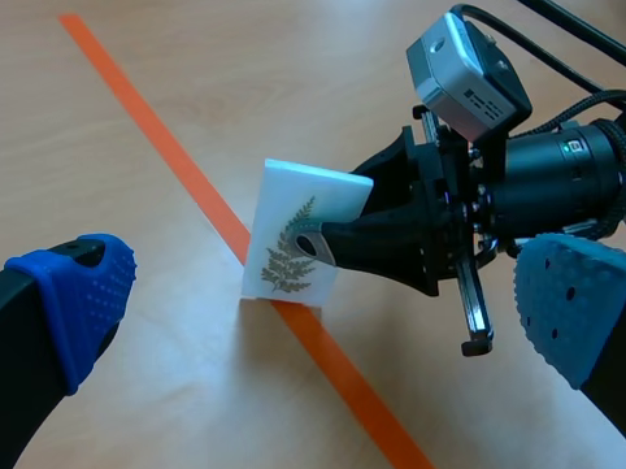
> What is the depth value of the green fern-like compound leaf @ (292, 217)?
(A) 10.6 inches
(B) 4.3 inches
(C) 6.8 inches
(A)
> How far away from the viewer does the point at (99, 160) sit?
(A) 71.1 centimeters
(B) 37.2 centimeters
(B)
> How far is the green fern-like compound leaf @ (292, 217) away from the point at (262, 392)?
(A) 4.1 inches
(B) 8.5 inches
(A)
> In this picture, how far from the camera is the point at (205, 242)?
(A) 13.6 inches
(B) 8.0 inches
(A)
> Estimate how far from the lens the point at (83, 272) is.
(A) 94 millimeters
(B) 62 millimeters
(A)
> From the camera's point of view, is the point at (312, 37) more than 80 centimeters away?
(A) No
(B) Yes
(A)
